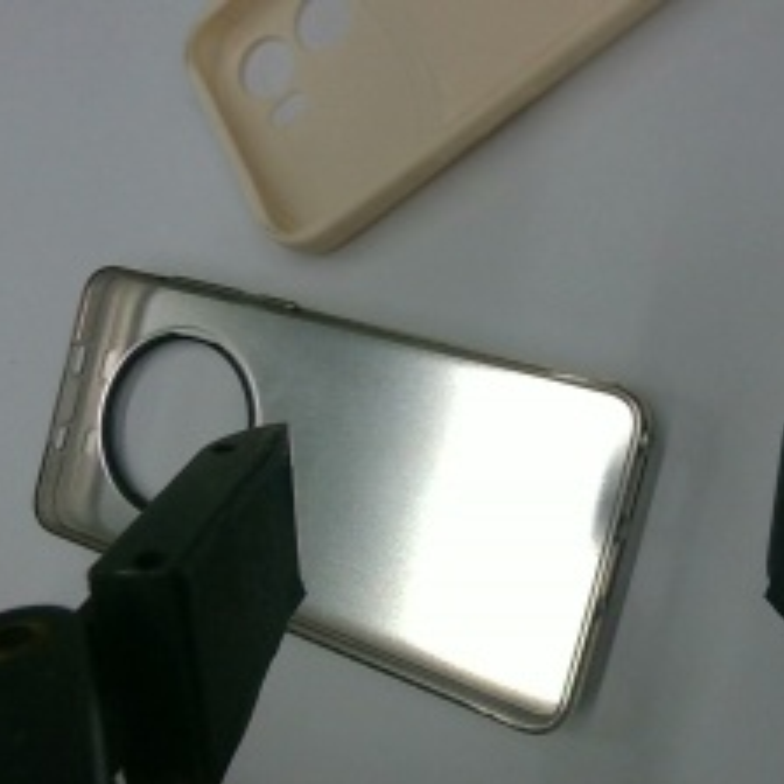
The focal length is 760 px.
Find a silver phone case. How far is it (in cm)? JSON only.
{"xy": [467, 453], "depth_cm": 19.2}
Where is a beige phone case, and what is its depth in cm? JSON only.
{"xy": [355, 89], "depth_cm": 21.3}
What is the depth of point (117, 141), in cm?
24.8
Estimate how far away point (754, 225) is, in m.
0.170
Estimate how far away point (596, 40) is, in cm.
18.6
